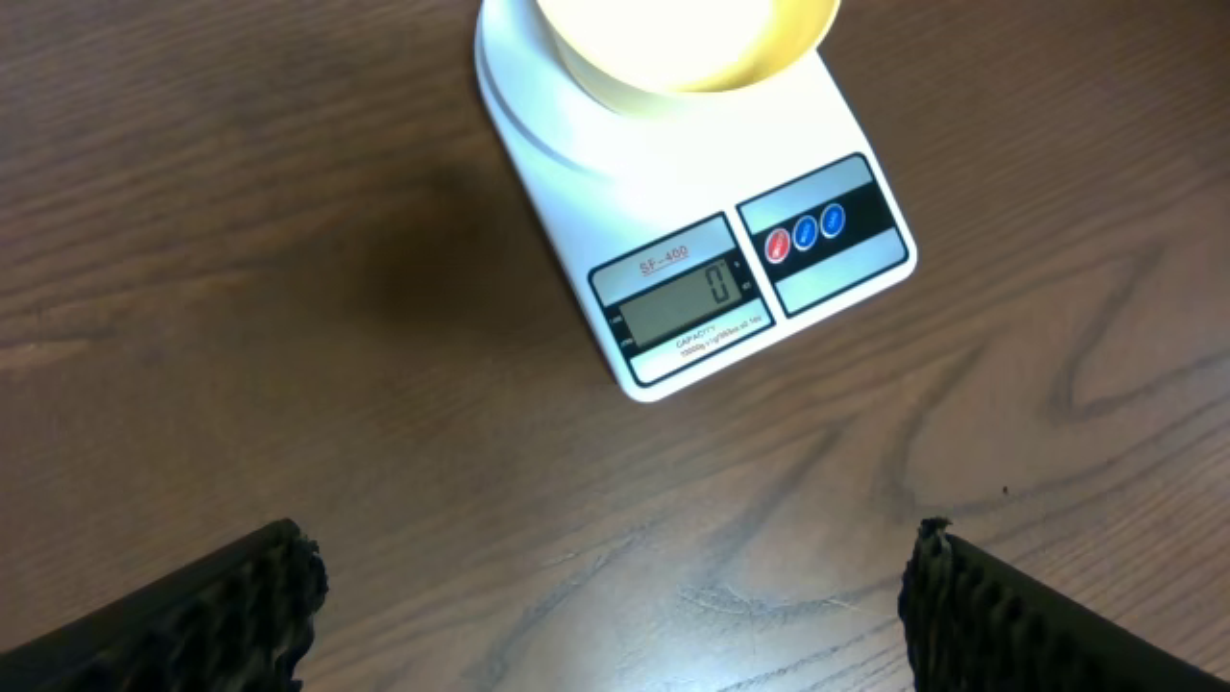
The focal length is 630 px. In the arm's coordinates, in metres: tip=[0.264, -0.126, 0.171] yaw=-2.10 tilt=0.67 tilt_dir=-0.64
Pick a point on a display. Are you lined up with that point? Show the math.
Display: at (694, 296)
Going straight down, the gripper lands at: (582, 508)
Offset right in the image ≈ 0.046 m
Offset up in the image ≈ 0.090 m
Image right, in the arm's axes = (cos(yaw), sin(yaw)) = (cos(-2.10), sin(-2.10)) = (-0.505, -0.863)
Image up, in the arm's axes = (-sin(yaw), cos(yaw)) = (0.863, -0.505)
Move = offset right × image right + offset up × image up = 0.046 × (-0.505, -0.863) + 0.090 × (0.863, -0.505) = (0.054, -0.085) m
Goal = tip + move = (0.264, -0.126) + (0.054, -0.085) = (0.318, -0.211) m
Distance to move = √(0.054² + (-0.085)²) = 0.101 m
Lined up (within 0.02 m)? 0.101 ≥ 0.02, so no
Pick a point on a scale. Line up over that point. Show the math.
Scale: at (719, 212)
Going straight down, the gripper lands at: (582, 508)
Offset right in the image ≈ 0.057 m
Offset up in the image ≈ 0.127 m
Image right, in the arm's axes = (cos(yaw), sin(yaw)) = (cos(-2.10), sin(-2.10)) = (-0.505, -0.863)
Image up, in the arm's axes = (-sin(yaw), cos(yaw)) = (0.863, -0.505)
Move = offset right × image right + offset up × image up = 0.057 × (-0.505, -0.863) + 0.127 × (0.863, -0.505) = (0.081, -0.113) m
Goal = tip + move = (0.264, -0.126) + (0.081, -0.113) = (0.345, -0.239) m
Distance to move = √(0.081² + (-0.113)²) = 0.139 m
Lined up already (within 0.02 m)? 0.139 ≥ 0.02, so no
